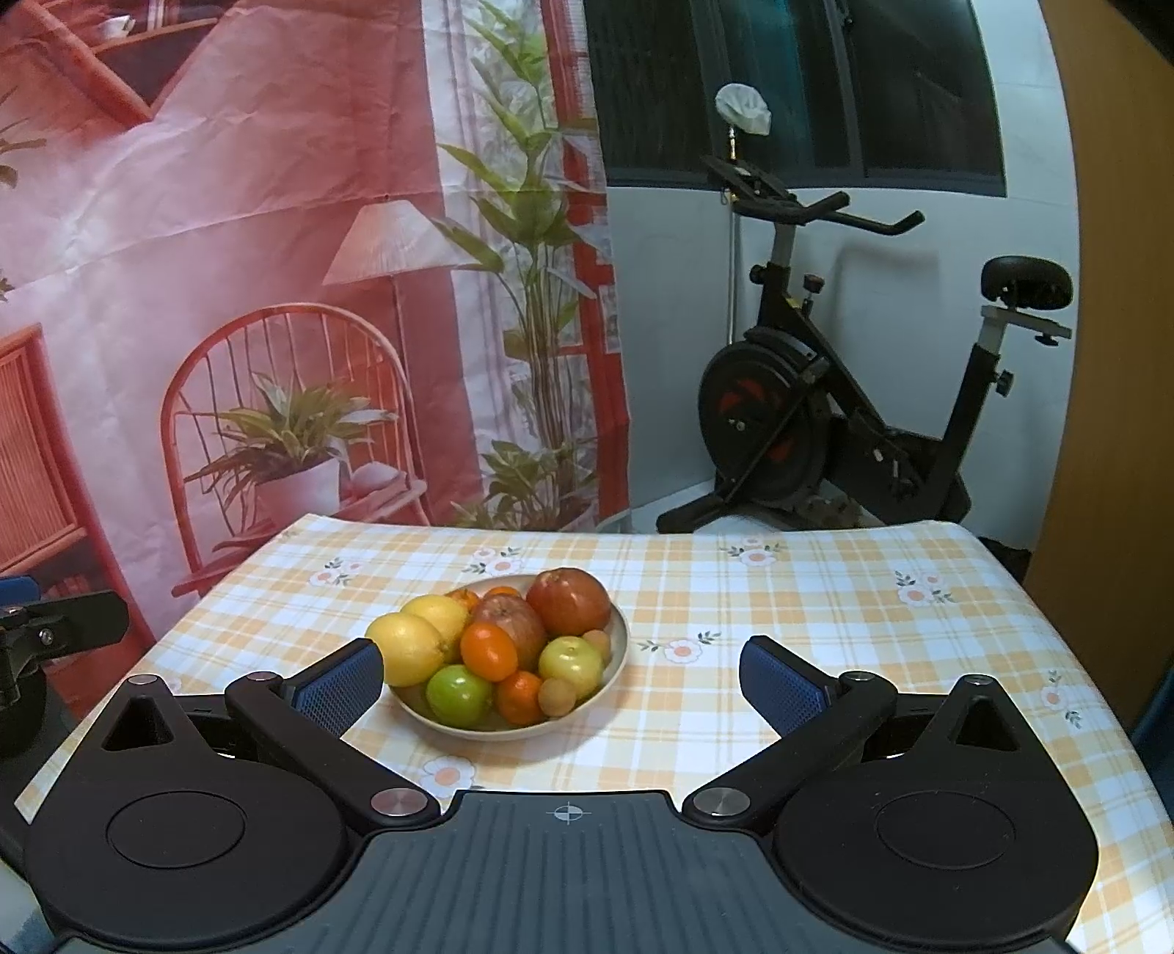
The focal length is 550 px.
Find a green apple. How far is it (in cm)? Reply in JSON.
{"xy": [459, 696], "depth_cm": 35.9}
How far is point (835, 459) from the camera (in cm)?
127.2
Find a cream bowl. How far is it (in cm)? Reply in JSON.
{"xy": [505, 732], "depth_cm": 33.8}
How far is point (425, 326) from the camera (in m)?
0.839
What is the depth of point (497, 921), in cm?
4.0
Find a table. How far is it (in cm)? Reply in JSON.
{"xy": [808, 610], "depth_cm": 45.1}
